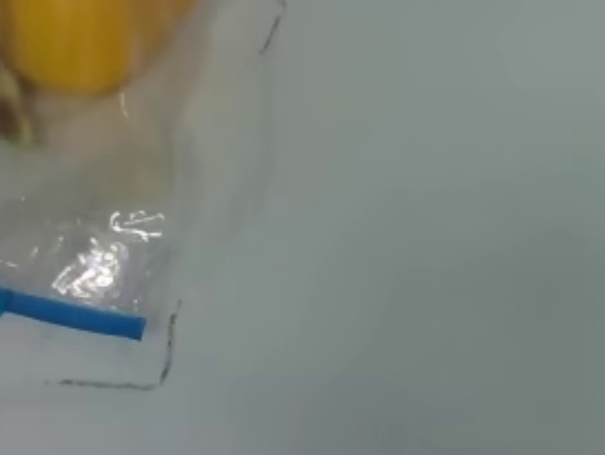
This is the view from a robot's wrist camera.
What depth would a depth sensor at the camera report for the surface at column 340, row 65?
56.7 centimetres
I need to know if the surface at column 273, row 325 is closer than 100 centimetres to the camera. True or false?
True
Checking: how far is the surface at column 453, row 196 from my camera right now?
51.6 centimetres
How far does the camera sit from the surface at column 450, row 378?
46.0 centimetres
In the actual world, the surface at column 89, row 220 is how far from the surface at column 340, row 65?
12.7 centimetres
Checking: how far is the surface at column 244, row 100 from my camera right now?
55.4 centimetres
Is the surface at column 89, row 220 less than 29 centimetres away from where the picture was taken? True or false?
False
